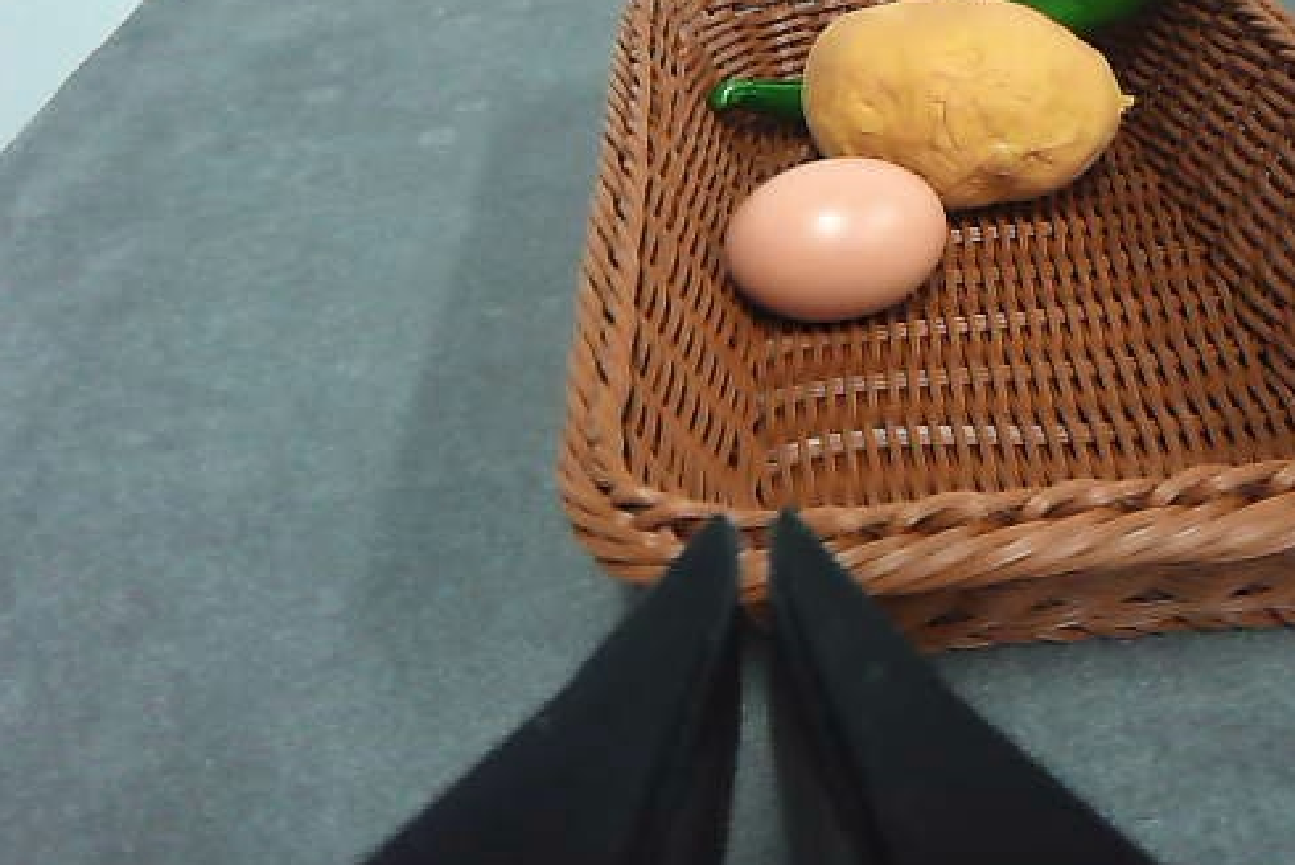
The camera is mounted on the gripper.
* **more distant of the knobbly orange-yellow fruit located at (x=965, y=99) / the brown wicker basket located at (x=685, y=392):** The knobbly orange-yellow fruit
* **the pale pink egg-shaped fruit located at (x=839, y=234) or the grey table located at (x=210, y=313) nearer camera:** The pale pink egg-shaped fruit
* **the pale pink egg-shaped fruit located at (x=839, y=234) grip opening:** 6 centimetres
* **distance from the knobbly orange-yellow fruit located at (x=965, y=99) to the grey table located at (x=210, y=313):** 25 centimetres
